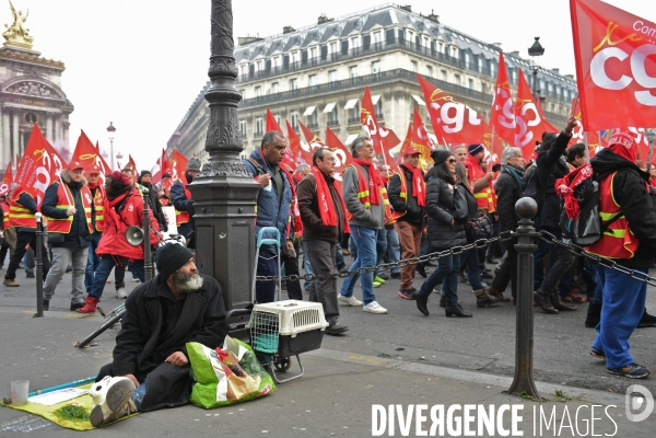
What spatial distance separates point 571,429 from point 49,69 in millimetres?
77075

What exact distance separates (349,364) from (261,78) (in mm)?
67400

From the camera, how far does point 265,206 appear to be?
6348mm

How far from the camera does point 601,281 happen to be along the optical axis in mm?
6164

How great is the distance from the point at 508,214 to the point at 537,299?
1.09 m

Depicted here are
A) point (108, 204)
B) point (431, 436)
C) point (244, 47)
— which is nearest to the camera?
point (431, 436)

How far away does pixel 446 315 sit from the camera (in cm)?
782

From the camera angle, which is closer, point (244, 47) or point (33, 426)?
point (33, 426)

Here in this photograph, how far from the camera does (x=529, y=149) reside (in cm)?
1276

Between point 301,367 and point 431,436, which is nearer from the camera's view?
point 431,436

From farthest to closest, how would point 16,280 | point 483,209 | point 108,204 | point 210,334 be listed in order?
point 16,280 → point 483,209 → point 108,204 → point 210,334

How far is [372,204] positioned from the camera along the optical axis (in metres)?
8.40

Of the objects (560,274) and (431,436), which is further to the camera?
(560,274)

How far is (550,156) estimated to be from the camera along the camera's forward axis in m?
7.53

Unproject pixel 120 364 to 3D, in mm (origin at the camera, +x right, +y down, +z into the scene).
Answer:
(-1359, 950, 4461)

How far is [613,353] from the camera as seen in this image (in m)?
5.11

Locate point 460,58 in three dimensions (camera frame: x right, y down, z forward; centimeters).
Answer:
(1324, -1596, 6775)

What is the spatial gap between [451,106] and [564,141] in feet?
23.2

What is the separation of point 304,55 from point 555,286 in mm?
62262

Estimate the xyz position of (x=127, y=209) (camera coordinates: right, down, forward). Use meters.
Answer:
(-2.63, -0.12, 8.92)

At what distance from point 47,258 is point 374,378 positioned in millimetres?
11255

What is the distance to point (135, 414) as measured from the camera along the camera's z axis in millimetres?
4176

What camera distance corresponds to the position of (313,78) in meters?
66.6
